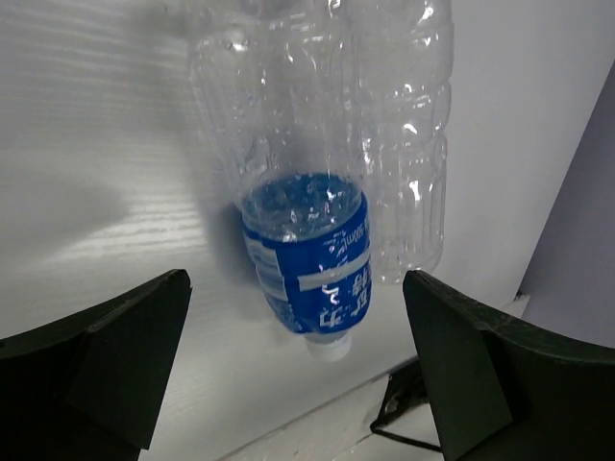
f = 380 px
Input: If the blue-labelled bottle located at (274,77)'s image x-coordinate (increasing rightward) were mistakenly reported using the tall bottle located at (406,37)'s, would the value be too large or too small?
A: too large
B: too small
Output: A
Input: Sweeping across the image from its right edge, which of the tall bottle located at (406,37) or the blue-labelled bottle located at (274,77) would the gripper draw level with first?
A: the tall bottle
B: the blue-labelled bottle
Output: A
